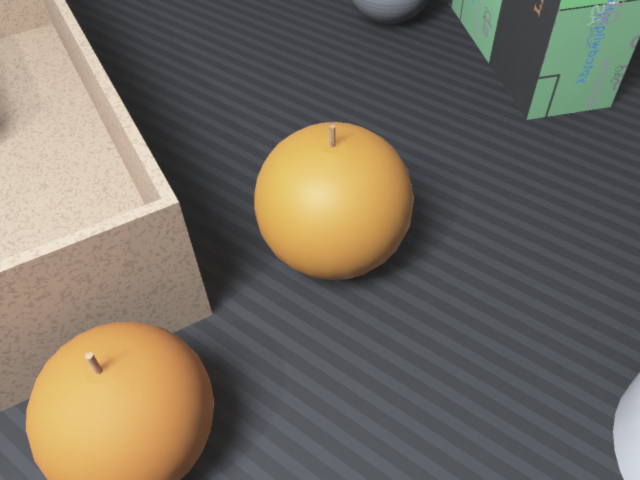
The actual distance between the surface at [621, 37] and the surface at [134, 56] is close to 30.8 cm.
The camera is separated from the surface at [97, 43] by 43.3 cm.
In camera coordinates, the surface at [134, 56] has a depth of 42.1 cm.
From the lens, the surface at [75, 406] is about 19.1 cm away.
